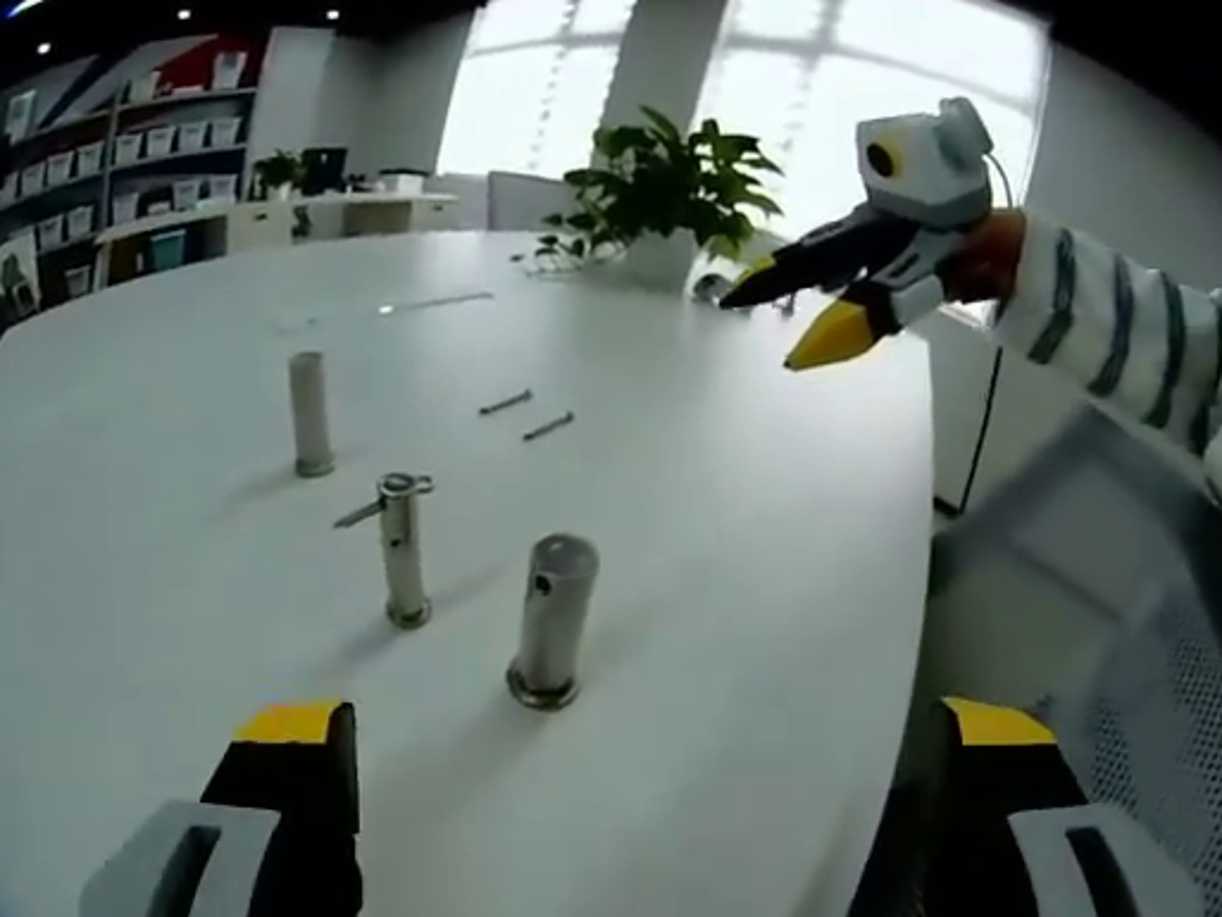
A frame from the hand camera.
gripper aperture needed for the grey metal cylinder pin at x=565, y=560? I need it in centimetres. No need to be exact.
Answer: The grey metal cylinder pin at x=565, y=560: about 2 cm.
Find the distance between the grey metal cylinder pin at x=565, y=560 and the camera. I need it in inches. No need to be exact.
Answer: Depth: 6 in.
